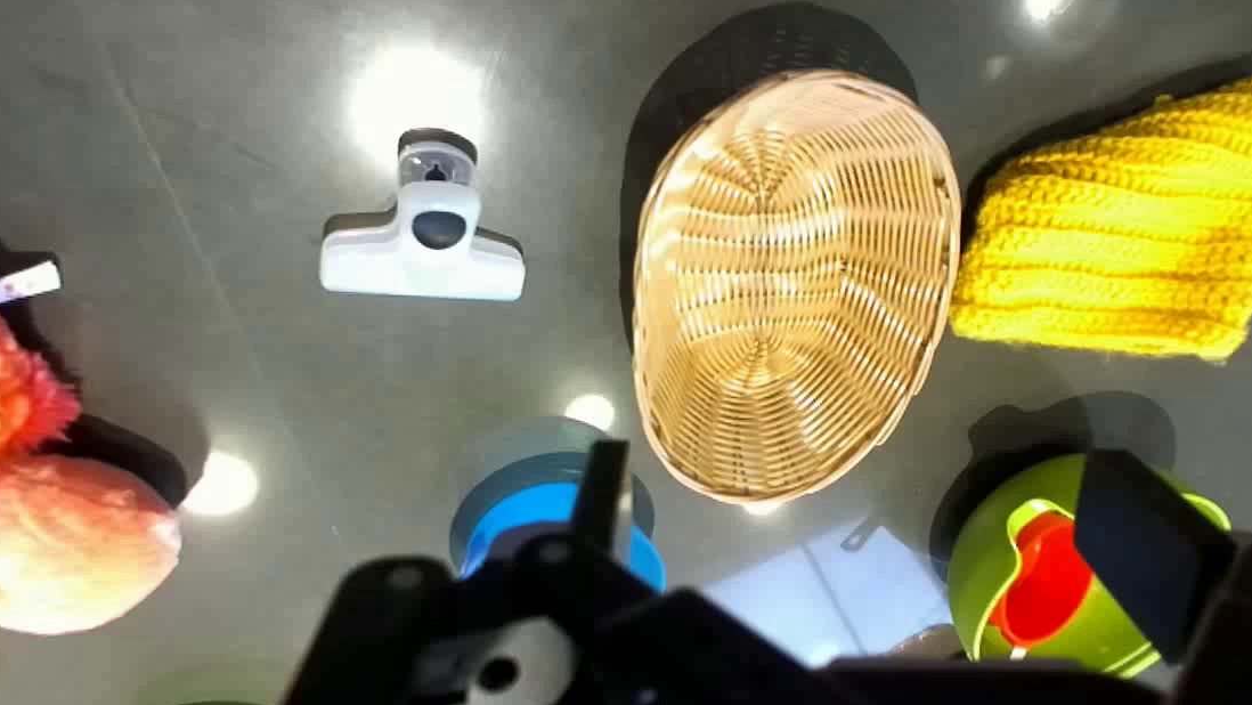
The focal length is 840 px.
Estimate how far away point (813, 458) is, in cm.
46.7
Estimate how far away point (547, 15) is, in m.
0.346
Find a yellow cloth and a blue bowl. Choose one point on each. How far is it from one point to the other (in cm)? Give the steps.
Yellow cloth: at (1148, 223), depth: about 43.1 cm
Blue bowl: at (533, 507), depth: about 46.1 cm
Offset in the image plane: about 35.6 cm
Depth offset = 46.1 - 43.1 = 3.0 cm
Straight-line distance = sqrt(offset in the image plane^2 + depth offset^2) = sqrt(35.6^2 + 3.0^2) = 35.7 cm
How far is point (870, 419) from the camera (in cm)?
46.0
